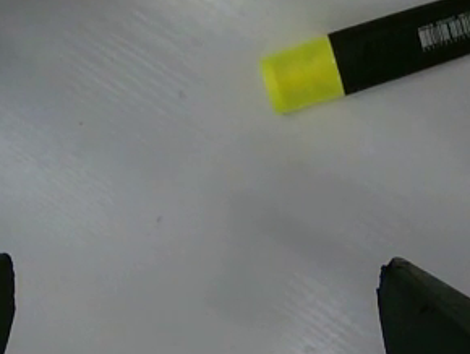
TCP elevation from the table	15.6 centimetres
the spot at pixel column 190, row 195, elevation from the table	0.0 centimetres
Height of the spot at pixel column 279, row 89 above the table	1.6 centimetres
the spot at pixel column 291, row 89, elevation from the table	1.6 centimetres
